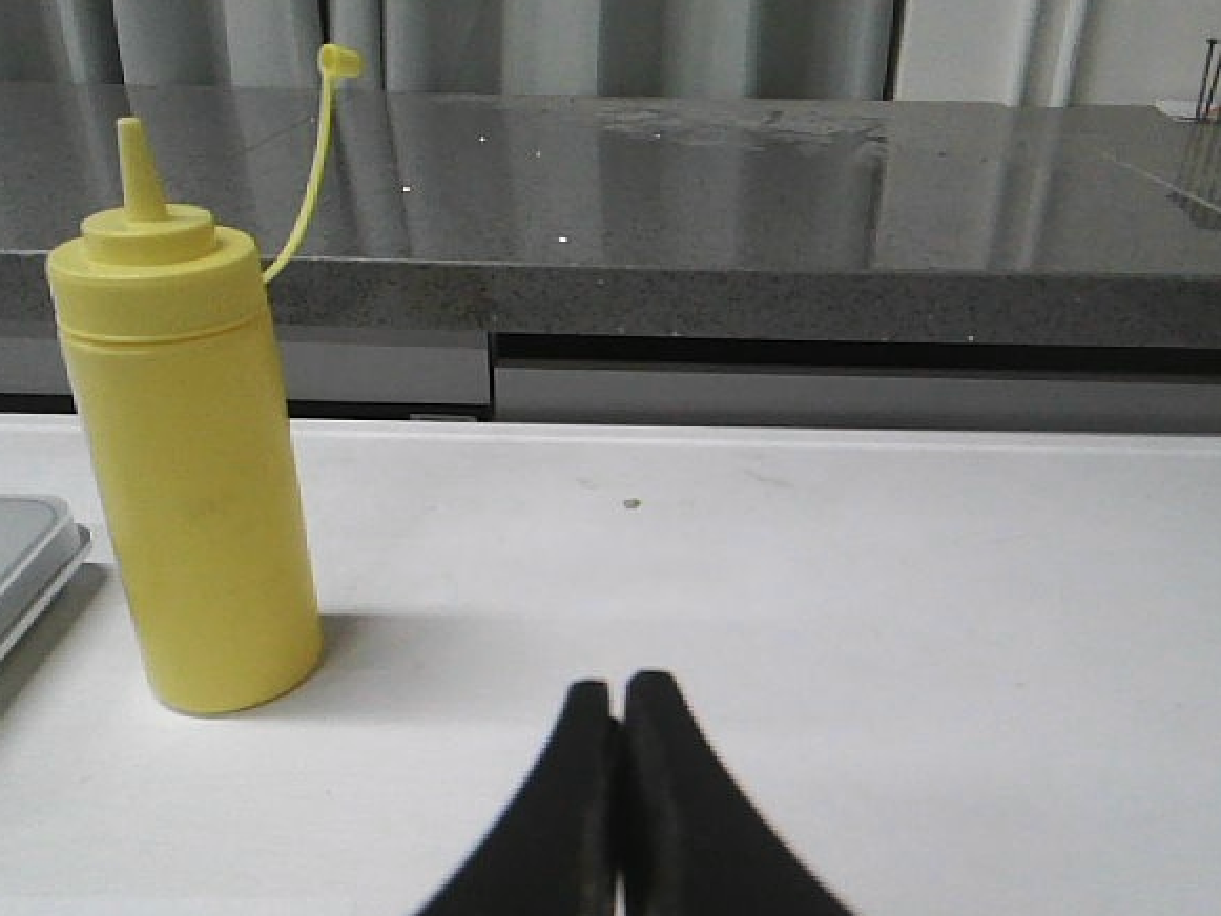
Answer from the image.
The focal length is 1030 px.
### The length of the bottle is what?
[a] 0.200 meters [b] 0.103 meters
a

### For this photo, is the bottle or the scale closer to the camera?
[a] the bottle [b] the scale
a

